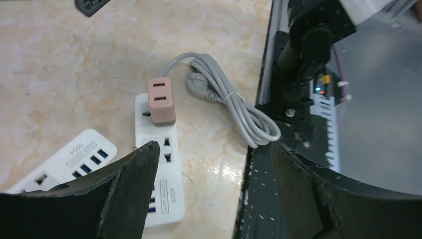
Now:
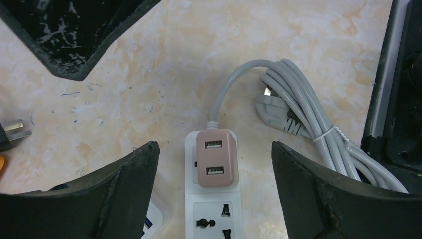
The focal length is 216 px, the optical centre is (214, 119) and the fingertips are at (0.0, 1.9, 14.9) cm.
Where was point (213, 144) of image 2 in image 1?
[158, 85]
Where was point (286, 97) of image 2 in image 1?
[207, 74]
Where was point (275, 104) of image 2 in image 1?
[199, 78]
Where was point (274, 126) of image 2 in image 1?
[199, 95]
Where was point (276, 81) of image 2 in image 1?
[200, 65]
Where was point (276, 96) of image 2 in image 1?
[200, 73]
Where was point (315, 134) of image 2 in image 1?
[224, 95]
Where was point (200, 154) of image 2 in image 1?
[150, 91]
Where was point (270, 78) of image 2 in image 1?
[197, 63]
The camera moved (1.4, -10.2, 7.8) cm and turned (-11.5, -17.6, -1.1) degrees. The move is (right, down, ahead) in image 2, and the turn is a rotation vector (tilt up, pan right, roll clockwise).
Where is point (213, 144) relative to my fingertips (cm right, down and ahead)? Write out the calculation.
In image 1: (158, 85)
Lens distortion: small
Without the rotation = (158, 85) rotated by (11.5, 17.6, 1.1) degrees = (226, 40)
Parallax in y = 40 - 144 = -104 px
Pixels from centre = 40 - 119 = -79 px
Depth = (focal length * move down - pixels from centre * move ahead) / parallax = (216 * (-10.2) - (-79) * 7.8) / (-104) = (-2203.2 - (-616.2)) / (-104) = -1587 / (-104) = 15.3 cm
Right of the camera = (x - centre x) * depth / focal length = (213 - 214) * 15.3 / 216 = -0.1 cm
Down from the camera = (y - centre y) * depth / focal length = (144 - 119) * 15.3 / 216 = 1.8 cm
Offset = (right, down, depth) - fingertips = (-0.1, 1.8, 15.3) - (0.0, 1.9, 14.9) = (-0.1, -0.1, 0.4) cm
Would closing now pinch that exact spot? yes
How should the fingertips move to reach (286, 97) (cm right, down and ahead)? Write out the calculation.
In image 1: (207, 74)
Lens distortion: small
Without the rotation = (207, 74) rotated by (11.5, 17.6, 1.1) degrees = (278, 23)
Parallax in y = 23 - 97 = -74 px
Pixels from centre = 23 - 119 = -96 px
Depth = (focal length * move down - pixels from centre * move ahead) / parallax = (216 * (-10.2) - (-96) * 7.8) / (-74) = (-2203.2 - (-748.8)) / (-74) = -1454.4 / (-74) = 19.7 cm
Right of the camera = (x - centre x) * depth / focal length = (286 - 214) * 19.7 / 216 = 6.6 cm
Down from the camera = (y - centre y) * depth / focal length = (97 - 119) * 19.7 / 216 = -2.0 cm
Offset = (right, down, depth) - fingertips = (6.6, -2.0, 19.7) - (0.0, 1.9, 14.9) = (6.6, -3.9, 4.8) cm
Would closing now pinch that exact spot? no
